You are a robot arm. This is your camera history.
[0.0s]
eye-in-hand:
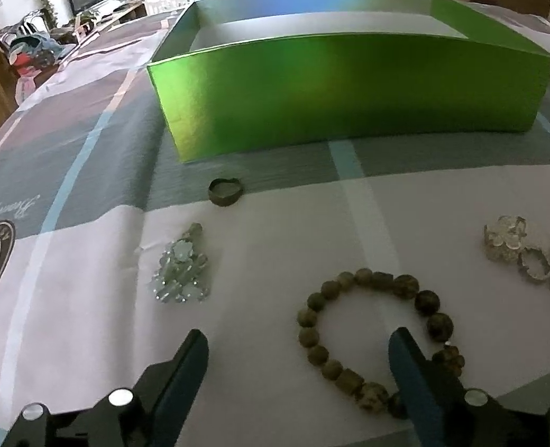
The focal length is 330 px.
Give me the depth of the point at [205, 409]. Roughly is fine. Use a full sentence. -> From where the picture was taken, the point at [205, 409] is about 11 cm away.
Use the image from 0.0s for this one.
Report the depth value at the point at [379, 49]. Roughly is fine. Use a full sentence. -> The estimated depth of the point at [379, 49] from the camera is 15 cm.
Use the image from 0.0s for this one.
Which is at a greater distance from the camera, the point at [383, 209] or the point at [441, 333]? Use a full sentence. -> Given the point at [383, 209] and the point at [441, 333], the farther one from the lens is the point at [383, 209].
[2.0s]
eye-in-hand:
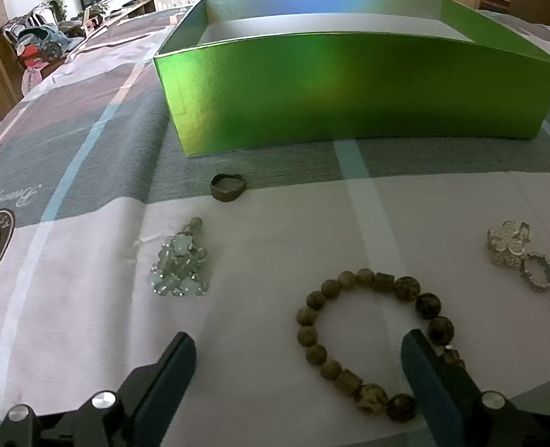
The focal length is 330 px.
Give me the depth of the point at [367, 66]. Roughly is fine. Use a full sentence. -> From the viewpoint of this photo, the point at [367, 66] is 16 cm away.
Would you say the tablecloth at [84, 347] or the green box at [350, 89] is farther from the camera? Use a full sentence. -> Checking the tablecloth at [84, 347] against the green box at [350, 89], the farther from the camera turns out to be the green box.
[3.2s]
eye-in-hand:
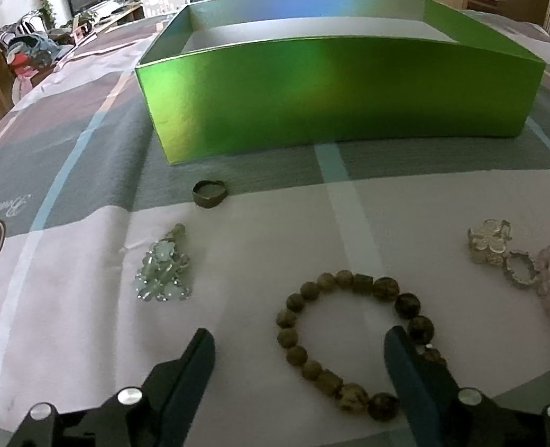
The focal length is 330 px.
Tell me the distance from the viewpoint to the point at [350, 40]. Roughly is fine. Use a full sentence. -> As far as I can tell, the point at [350, 40] is 15 cm from the camera.
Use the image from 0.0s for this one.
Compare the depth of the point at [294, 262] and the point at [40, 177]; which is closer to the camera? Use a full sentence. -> Of the point at [40, 177] and the point at [294, 262], the one nearer the lens is the point at [294, 262].
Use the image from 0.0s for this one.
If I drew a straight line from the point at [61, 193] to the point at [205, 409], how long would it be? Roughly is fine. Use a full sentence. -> The Euclidean distance from the point at [61, 193] to the point at [205, 409] measures 20 cm.
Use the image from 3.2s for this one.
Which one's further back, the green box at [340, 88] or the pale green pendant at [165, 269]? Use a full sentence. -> Between the green box at [340, 88] and the pale green pendant at [165, 269], the greater distance from the camera belongs to the green box.
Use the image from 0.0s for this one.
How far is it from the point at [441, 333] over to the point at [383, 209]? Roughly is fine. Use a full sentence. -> The vector from the point at [441, 333] to the point at [383, 209] has a length of 7 cm.
